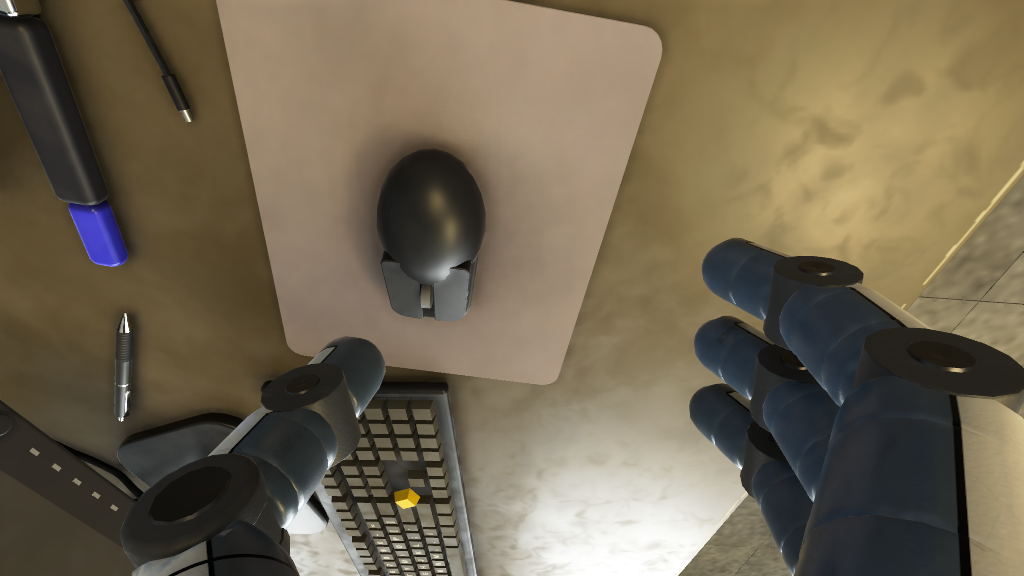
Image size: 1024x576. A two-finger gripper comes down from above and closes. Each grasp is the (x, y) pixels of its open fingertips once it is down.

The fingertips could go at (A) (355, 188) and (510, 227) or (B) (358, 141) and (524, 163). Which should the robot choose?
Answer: A

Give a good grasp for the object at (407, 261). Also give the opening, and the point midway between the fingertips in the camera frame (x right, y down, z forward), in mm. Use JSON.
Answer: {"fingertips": [[365, 229], [501, 248]], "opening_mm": 80, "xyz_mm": [-46, -29, 268]}

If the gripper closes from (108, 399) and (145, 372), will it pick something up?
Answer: No

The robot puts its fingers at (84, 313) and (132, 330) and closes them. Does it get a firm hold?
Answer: No

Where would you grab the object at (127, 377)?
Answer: [[106, 362], [149, 375]]

